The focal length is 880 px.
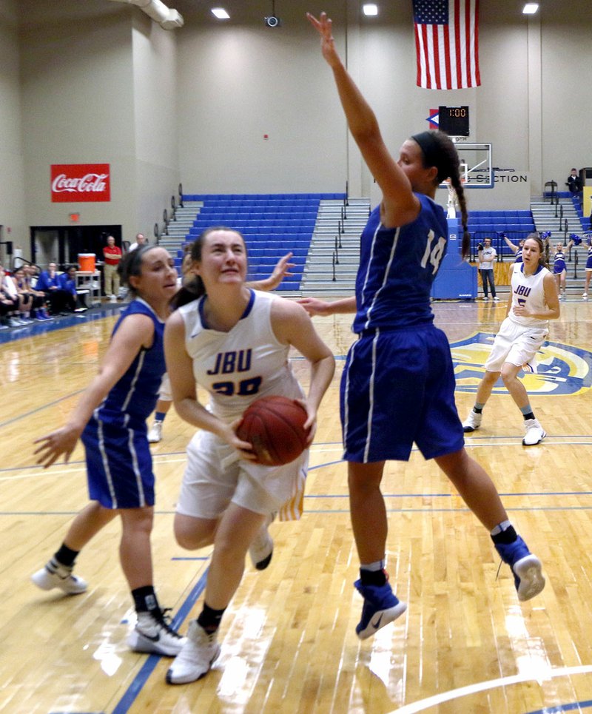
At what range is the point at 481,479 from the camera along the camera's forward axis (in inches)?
120

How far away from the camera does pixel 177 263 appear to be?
2367 cm

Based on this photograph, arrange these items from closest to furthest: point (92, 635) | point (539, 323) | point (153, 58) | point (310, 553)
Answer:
point (92, 635)
point (310, 553)
point (539, 323)
point (153, 58)

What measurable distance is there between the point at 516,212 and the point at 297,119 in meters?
7.11

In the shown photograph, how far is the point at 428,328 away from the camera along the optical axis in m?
2.98

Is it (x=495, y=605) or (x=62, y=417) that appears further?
(x=62, y=417)

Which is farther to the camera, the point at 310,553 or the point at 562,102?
the point at 562,102

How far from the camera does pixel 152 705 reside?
263cm

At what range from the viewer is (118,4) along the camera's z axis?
74.6 ft

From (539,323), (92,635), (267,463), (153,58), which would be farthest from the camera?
(153,58)

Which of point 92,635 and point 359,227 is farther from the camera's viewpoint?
point 359,227

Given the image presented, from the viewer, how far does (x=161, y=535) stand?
4.30 m

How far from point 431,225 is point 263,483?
1012 millimetres

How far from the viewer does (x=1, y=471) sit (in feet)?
18.9

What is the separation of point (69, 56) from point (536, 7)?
13.8 meters

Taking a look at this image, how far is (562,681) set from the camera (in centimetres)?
272

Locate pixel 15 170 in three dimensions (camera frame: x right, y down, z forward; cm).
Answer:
(-717, -476, 2259)

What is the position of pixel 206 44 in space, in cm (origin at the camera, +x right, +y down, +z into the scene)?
(-273, -950, 2686)

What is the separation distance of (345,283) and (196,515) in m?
19.7

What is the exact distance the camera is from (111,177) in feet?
76.1

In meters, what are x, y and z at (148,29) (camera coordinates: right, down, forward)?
(-4.04, -8.97, 24.20)

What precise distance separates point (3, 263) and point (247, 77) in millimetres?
10033

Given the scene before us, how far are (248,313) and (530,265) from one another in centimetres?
406
